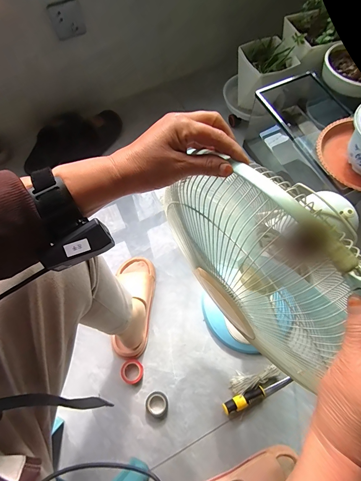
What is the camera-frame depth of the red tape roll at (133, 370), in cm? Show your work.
Edge pixels: (132, 359), (132, 385)
Physical size across the line of sight: about 6.7 cm
Size in pixels = 385 - 359 = 26 px
Focal length: about 290 px
Depth = focal length * physical size / size in pixels = 290 * 6.7 / 26 = 74.7 cm
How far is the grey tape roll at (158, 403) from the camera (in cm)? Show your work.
Edge pixels: (157, 391), (157, 419)
Physical size across the line of sight: about 6.9 cm
Size in pixels = 419 - 391 = 28 px
Depth = focal length * physical size / size in pixels = 290 * 6.9 / 28 = 71.5 cm
